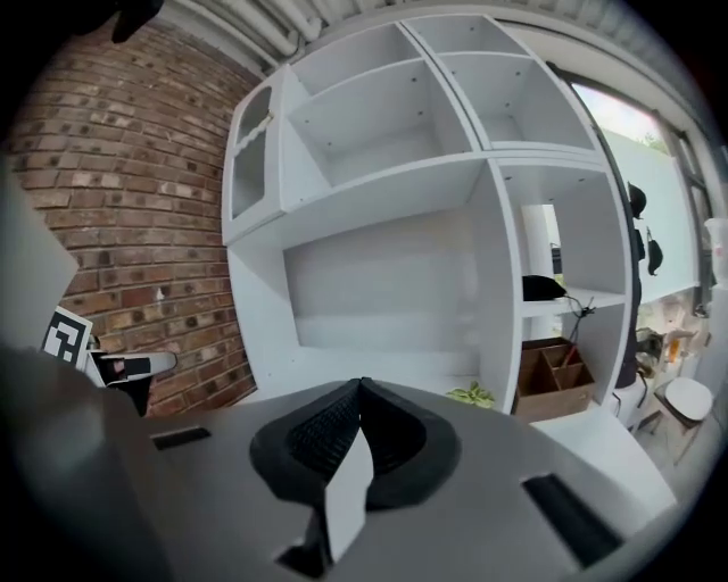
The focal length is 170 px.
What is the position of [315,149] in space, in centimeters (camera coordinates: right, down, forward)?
(-15.8, -47.0, 44.6)

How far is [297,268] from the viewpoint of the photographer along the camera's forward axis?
0.761 m

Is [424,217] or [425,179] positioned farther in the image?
[424,217]

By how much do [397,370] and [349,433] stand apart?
485 millimetres

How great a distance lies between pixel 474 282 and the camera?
20.12 inches

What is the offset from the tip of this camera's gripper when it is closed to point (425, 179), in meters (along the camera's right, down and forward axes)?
(0.120, -0.266, 0.165)

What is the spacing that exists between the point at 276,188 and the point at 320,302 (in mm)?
497

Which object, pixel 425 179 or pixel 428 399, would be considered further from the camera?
pixel 425 179

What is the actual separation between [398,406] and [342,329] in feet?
2.160

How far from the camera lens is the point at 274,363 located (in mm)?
571

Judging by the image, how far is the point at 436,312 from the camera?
22.47 inches

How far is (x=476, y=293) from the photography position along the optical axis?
1.685 feet

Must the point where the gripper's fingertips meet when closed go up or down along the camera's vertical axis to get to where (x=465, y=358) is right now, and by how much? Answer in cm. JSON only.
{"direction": "down", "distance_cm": 13.8}

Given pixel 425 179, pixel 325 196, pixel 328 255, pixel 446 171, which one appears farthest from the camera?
pixel 328 255

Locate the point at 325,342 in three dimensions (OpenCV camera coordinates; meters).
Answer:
(-0.176, 0.221, 0.758)

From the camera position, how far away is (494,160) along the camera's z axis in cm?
18.9

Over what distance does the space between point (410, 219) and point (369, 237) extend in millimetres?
161

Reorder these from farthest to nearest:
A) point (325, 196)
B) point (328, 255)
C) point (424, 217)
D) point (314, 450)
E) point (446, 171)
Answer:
point (328, 255) → point (424, 217) → point (325, 196) → point (446, 171) → point (314, 450)

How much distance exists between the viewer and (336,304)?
710 mm

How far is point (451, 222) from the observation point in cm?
51.2

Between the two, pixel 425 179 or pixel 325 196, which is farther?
pixel 325 196

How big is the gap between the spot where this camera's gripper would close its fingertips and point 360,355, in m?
0.498

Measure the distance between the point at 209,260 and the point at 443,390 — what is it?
86.6 centimetres

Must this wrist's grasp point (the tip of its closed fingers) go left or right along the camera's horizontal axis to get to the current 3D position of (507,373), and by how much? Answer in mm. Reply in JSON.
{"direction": "right", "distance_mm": 252}

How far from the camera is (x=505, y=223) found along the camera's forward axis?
20.2 centimetres

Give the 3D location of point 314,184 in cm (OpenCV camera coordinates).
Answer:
(-14.7, -32.4, 44.4)

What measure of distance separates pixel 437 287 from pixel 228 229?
2.285 feet
